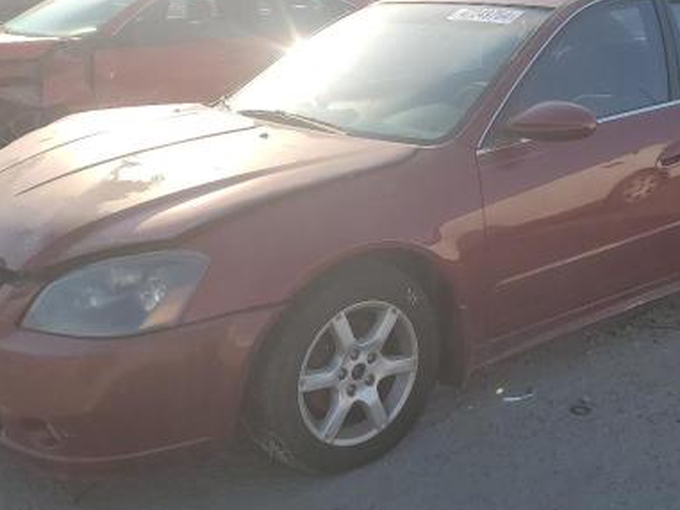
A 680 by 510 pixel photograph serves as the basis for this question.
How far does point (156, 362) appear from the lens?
8.91 feet

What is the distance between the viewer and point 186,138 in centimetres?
361

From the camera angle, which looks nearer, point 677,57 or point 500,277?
point 500,277

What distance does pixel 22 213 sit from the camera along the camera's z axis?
3098 mm

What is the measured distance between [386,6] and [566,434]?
218 cm

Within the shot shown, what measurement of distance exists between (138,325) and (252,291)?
34 cm

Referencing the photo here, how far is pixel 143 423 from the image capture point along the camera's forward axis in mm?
2769

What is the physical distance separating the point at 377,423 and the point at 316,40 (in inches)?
78.9

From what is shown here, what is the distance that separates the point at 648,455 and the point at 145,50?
457cm

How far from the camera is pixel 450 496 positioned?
3.04 meters

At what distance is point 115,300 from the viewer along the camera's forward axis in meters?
2.76

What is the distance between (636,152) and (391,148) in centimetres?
112

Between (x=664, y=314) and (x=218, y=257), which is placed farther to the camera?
(x=664, y=314)

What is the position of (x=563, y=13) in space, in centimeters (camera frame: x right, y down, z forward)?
(91, -99, 374)

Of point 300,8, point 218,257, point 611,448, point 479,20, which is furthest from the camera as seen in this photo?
point 300,8

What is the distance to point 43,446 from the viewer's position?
2807mm

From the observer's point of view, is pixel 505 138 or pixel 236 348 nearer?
pixel 236 348

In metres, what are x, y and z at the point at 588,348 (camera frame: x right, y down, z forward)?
(1.11, 0.42, 4.14)

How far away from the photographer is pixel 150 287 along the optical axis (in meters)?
2.76

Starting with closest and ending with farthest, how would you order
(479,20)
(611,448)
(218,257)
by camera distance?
1. (218,257)
2. (611,448)
3. (479,20)

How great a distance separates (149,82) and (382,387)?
3.94 metres

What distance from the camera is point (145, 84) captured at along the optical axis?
654 cm

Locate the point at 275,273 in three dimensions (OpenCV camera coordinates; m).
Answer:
(-0.19, 0.06, 2.84)
